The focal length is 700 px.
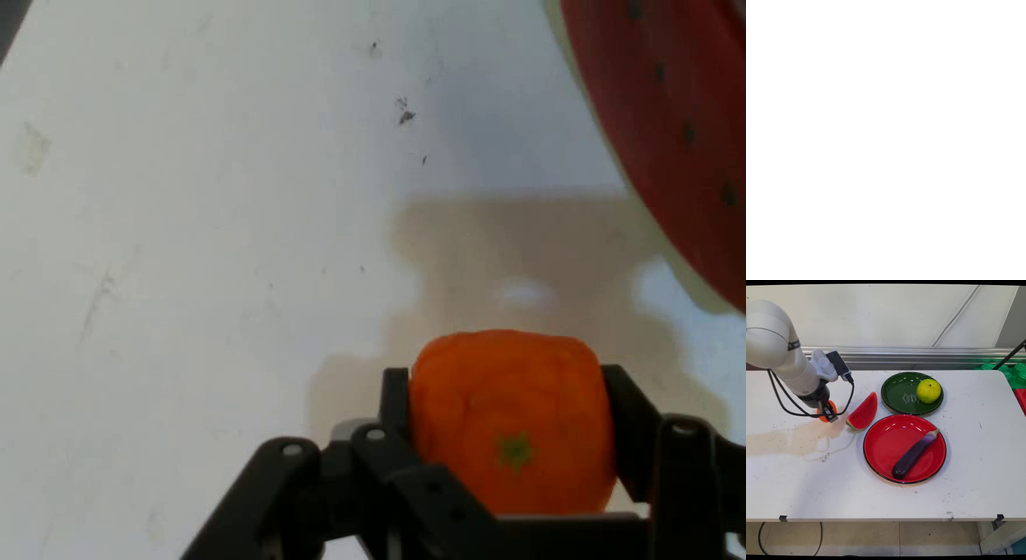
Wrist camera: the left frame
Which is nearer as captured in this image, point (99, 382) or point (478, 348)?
point (478, 348)

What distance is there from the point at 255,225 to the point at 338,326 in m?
0.055

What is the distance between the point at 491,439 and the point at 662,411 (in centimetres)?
11.2

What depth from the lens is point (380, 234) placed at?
0.271 meters

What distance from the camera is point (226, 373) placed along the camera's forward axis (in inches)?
11.63

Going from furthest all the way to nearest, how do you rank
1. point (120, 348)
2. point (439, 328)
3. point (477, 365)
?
point (120, 348) > point (439, 328) > point (477, 365)

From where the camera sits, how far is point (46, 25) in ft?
1.063

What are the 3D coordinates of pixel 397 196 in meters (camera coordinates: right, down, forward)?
(0.009, -0.031, 0.268)

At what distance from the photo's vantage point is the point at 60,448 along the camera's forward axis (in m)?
0.326

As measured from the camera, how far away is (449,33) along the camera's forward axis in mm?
260

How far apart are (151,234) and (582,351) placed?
0.203 m

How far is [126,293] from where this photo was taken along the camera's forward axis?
0.312 meters

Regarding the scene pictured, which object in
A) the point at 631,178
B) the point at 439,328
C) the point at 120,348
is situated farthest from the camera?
the point at 120,348

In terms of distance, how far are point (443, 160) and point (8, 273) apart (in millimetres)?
214

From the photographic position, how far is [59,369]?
32.5cm

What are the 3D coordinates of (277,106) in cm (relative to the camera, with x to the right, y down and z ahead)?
(-3.9, -7.0, 28.5)

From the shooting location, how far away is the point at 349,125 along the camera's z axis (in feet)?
0.900

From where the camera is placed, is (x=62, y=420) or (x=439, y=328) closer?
(x=439, y=328)

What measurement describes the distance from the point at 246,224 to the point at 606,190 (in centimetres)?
14.1

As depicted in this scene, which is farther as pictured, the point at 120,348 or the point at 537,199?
the point at 120,348

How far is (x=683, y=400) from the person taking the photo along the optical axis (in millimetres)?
235

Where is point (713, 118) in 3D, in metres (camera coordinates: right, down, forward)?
(0.082, -0.039, 0.172)

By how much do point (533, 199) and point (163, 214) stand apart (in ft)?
0.513
